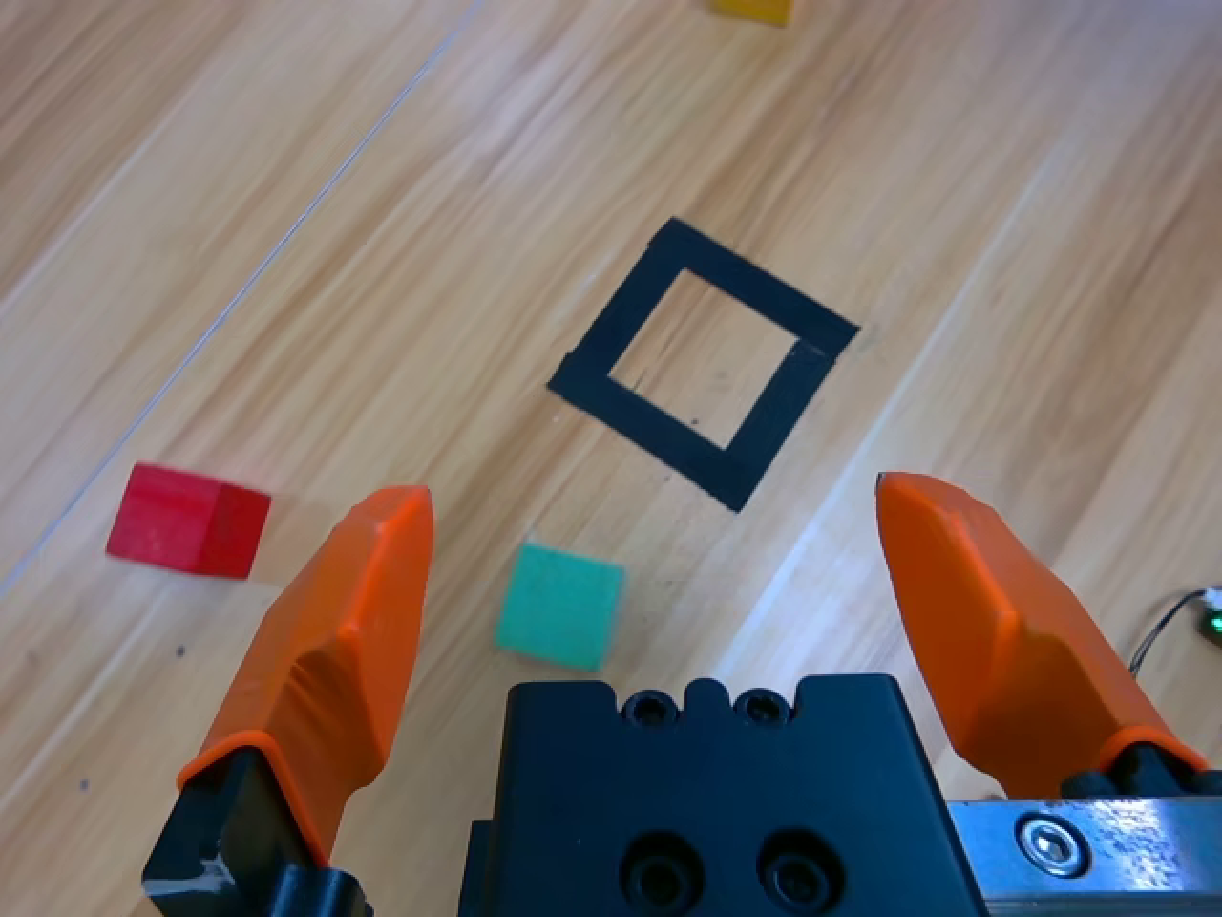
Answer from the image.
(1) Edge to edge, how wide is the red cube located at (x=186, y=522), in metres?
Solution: 0.038 metres.
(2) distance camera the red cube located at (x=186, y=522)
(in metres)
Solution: 0.299 metres.
